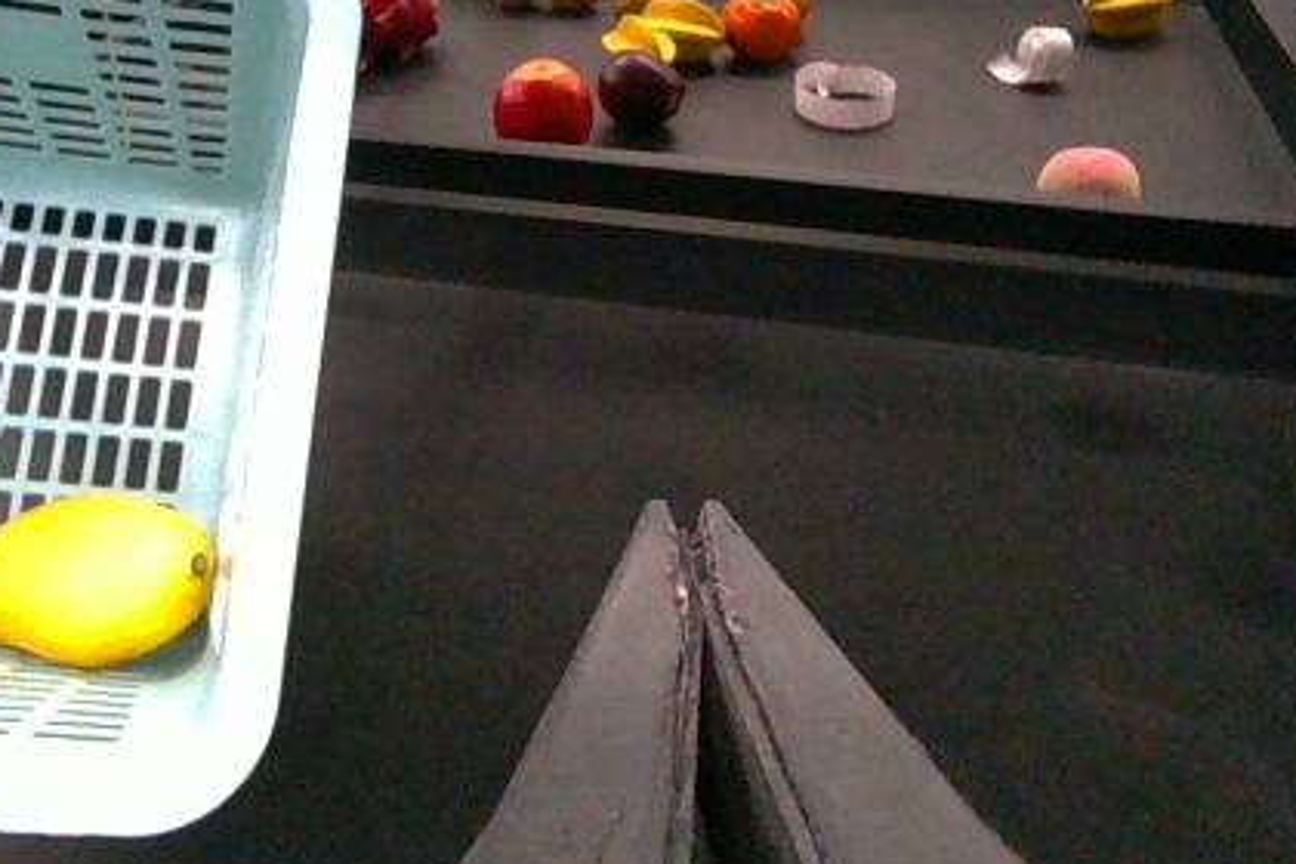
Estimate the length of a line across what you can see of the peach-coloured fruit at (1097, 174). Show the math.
True span ≈ 8.0 cm
Endpoints: (1038, 174), (1140, 174)
Span in the image = 1140 − 1038 = 102 px
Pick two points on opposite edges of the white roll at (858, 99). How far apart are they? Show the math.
True span ≈ 9.9 cm
Endpoints: (793, 94), (894, 103)
Span in the image = √((894 − 793)² + (103 − 94)²) = 101 px
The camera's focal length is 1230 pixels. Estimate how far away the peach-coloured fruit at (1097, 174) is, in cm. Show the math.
Distance from the camera = focal length × true span / span in the image = 1230 × 8.0 / 102 = 96.5 cm
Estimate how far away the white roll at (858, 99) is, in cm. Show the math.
Distance from the camera = focal length × true span / span in the image = 1230 × 9.9 / 101 = 120.6 cm
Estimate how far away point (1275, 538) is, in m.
0.715
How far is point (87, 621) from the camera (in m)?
0.447
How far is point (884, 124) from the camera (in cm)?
118.9
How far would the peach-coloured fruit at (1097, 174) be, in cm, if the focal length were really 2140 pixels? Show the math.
Distance from the camera = focal length × true span / span in the image = 2140 × 8.0 / 102 = 167.8 cm
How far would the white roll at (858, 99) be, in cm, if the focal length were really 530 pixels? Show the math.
Distance from the camera = focal length × true span / span in the image = 530 × 9.9 / 101 = 52.0 cm
